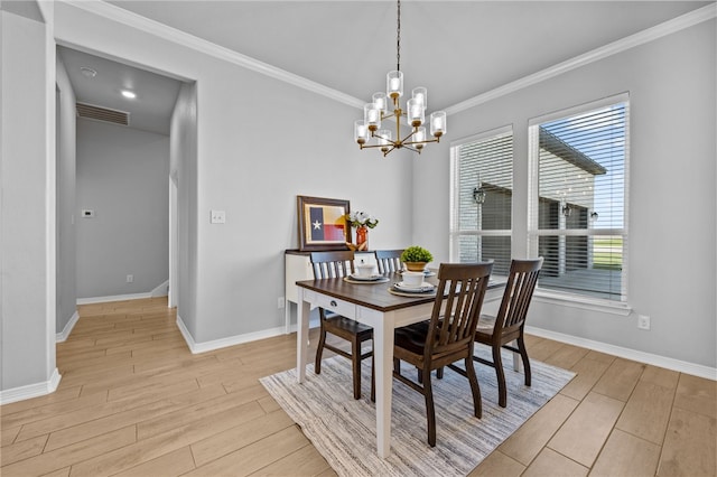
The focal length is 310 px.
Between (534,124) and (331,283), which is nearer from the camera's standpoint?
(331,283)

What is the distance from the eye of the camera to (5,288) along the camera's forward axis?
197 centimetres

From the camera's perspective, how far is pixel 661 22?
8.15 feet

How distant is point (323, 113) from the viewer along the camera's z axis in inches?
145

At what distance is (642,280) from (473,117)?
253 cm

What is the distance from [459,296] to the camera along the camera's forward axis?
5.32 ft

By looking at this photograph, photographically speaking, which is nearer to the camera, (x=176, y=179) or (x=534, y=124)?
(x=534, y=124)

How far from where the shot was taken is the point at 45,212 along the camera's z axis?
207 centimetres

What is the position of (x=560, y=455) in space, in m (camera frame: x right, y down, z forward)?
(1.01, 1.08, 1.52)

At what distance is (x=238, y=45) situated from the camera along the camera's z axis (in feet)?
9.37

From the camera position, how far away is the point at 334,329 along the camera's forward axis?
85.0 inches

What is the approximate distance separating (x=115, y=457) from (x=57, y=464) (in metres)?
0.24

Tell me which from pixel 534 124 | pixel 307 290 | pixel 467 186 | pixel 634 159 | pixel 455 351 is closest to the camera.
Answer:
pixel 455 351

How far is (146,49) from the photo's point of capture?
258 centimetres

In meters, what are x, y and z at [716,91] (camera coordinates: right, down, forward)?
(2.71, -1.12, 2.32)

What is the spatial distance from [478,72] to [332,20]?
5.53 ft

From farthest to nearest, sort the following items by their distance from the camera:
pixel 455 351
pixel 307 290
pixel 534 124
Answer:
pixel 534 124, pixel 307 290, pixel 455 351

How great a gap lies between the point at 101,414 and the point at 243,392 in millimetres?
802

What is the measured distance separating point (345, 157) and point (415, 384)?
295cm

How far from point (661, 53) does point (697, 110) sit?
1.89 feet

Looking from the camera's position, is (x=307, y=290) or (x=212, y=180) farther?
(x=212, y=180)

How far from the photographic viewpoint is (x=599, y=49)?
2.83 m

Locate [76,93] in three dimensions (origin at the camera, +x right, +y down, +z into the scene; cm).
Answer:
(-337, -174, 367)
